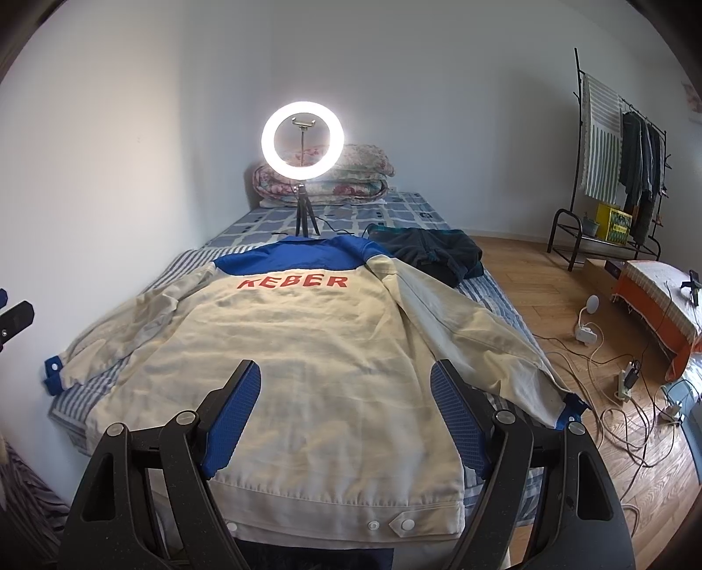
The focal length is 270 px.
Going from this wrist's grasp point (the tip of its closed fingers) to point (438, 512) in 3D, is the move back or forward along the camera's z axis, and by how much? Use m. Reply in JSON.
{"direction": "forward", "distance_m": 0.094}

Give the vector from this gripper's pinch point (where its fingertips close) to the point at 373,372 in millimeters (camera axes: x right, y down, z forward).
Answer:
(47, 100, 306)

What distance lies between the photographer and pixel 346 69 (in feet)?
4.723

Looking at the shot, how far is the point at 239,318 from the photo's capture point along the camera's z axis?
576 millimetres

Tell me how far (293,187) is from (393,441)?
145.9cm

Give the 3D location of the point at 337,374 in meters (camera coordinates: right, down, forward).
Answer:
(-0.013, 0.141, 0.435)

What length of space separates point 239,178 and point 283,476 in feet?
5.002

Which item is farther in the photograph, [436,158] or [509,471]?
[436,158]

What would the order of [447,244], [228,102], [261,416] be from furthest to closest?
[228,102] → [447,244] → [261,416]

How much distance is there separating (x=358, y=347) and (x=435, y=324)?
161mm

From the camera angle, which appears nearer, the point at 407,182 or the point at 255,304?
the point at 255,304

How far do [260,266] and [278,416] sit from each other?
508 millimetres

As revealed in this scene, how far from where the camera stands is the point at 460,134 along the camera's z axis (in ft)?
5.256

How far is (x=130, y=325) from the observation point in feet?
1.805

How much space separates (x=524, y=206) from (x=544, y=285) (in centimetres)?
88.9

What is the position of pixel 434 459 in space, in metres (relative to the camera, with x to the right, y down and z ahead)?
(0.115, 0.218, 0.284)

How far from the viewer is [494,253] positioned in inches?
65.93

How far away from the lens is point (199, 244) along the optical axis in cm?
107.0

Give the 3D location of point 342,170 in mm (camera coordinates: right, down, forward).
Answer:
(-13, -627, 1318)

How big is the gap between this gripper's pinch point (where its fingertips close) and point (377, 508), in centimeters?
25.5

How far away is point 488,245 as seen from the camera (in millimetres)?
1791

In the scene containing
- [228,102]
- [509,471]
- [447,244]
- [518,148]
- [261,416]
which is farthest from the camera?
[518,148]

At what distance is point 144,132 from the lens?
23.98 inches

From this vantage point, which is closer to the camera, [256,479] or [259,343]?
[256,479]

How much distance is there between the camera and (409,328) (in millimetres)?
524

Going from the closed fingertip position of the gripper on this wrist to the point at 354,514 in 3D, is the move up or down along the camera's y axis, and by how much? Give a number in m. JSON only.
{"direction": "down", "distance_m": 0.233}

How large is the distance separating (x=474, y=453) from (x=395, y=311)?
49.4cm
